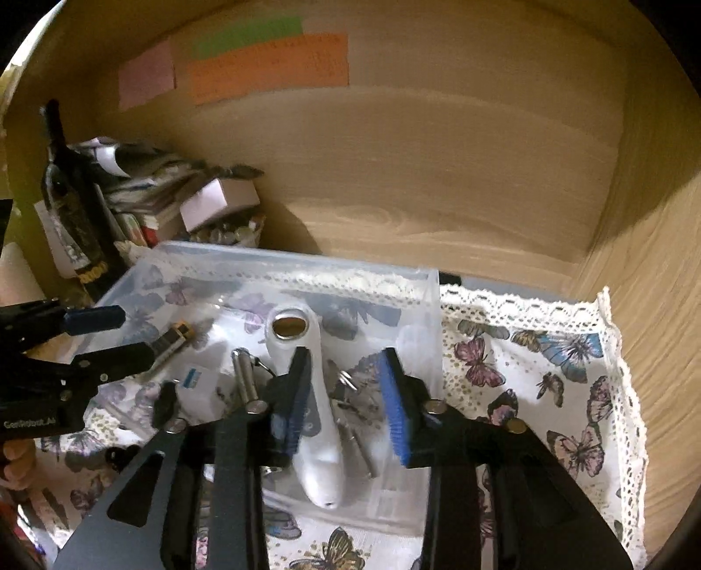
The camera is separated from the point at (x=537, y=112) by 7 inches.
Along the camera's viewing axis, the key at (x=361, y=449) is 6 inches out.
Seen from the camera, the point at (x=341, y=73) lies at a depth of 8 inches.
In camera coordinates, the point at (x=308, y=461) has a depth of 5 inches.
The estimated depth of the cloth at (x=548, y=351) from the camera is 8 inches.
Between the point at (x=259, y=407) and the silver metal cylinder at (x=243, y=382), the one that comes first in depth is the point at (x=259, y=407).
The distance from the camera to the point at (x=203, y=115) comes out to 10 inches.
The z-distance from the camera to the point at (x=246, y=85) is 9 inches.
